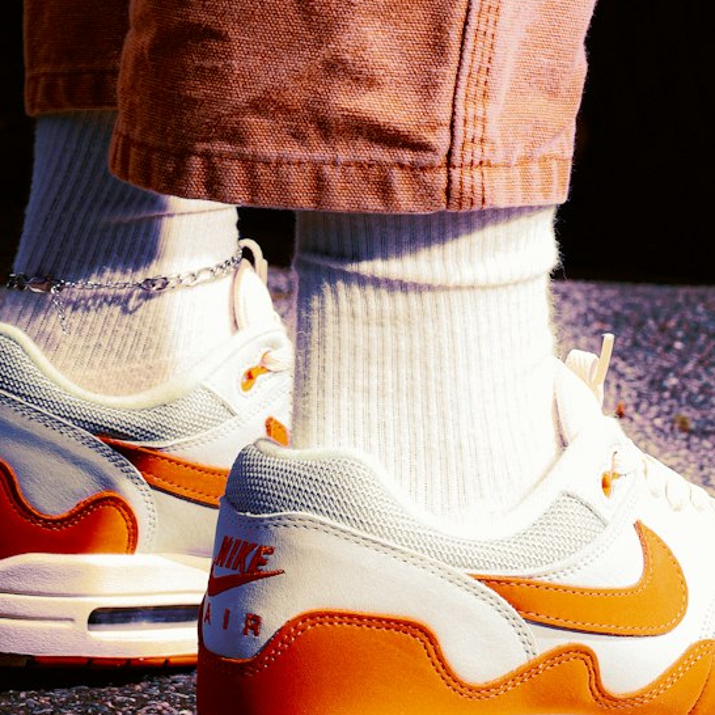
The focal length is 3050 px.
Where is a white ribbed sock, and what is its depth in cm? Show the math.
Location: (428, 350)
Opposite edges: (379, 216), (491, 515)
Size in the image = sqrt((491 - 379)^2 + (515 - 216)^2) = 319 px
Actual size: about 11.9 cm
Distance from the camera = focal length * actual size / size in the image = 3050 * 11.9 / 319 = 113.8 cm
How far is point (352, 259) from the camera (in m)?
1.125
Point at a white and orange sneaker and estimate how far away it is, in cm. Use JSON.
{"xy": [538, 661], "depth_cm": 112.4}
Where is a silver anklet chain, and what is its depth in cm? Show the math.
Location: (119, 287)
Opposite edges: (5, 287), (235, 271)
Size in the image = sqrt((235 - 5)^2 + (287 - 271)^2) = 231 px
Actual size: about 9.9 cm
Distance from the camera = focal length * actual size / size in the image = 3050 * 9.9 / 231 = 130.7 cm
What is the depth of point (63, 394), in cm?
127.2
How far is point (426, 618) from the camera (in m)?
1.104
